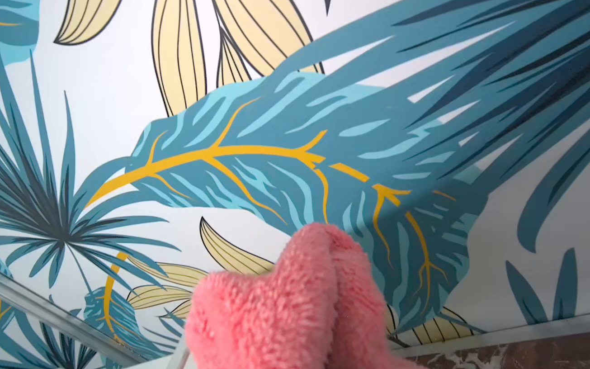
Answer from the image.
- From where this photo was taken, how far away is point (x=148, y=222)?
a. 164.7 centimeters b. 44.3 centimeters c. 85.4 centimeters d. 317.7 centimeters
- b.
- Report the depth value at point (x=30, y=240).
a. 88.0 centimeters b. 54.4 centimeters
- b.
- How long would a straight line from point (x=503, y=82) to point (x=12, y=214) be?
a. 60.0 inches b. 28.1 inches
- b.
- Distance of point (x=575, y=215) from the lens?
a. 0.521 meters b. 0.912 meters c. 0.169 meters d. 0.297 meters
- d.
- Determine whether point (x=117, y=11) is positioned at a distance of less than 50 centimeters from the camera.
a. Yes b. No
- a.
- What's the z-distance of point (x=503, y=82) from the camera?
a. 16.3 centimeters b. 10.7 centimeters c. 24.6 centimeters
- c.
